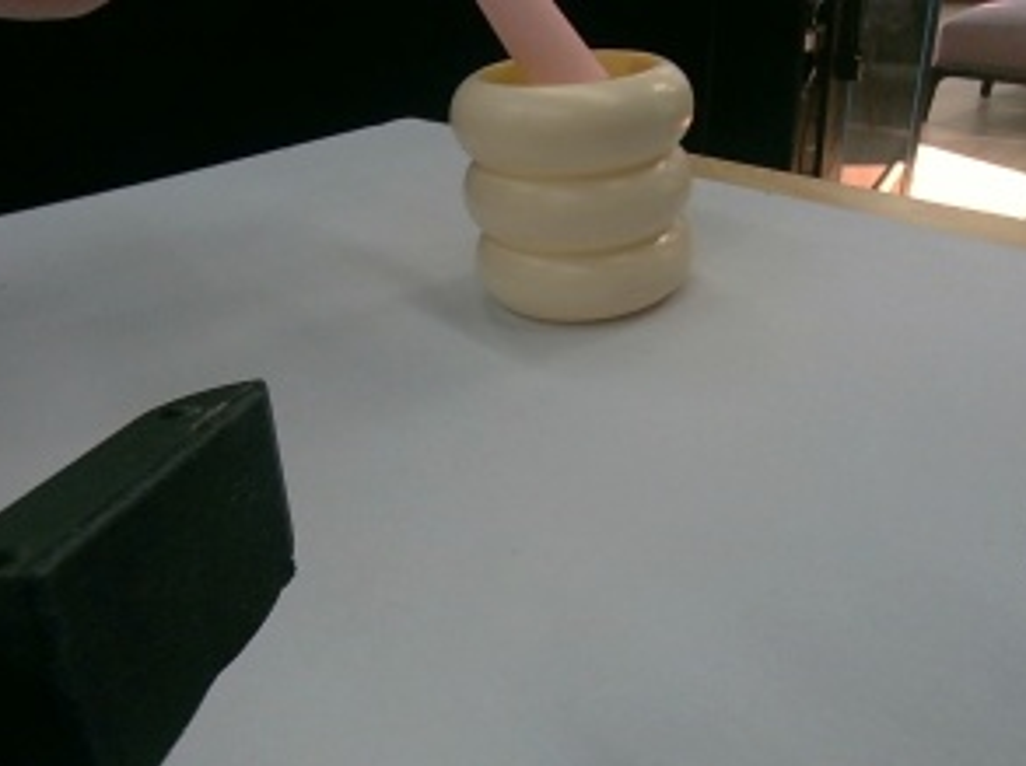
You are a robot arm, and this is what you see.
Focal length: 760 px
What gripper opening do I need for the cream ribbed cup at pixel (579,176)? Tell me briefly.

Somewhere near 0.094 m.

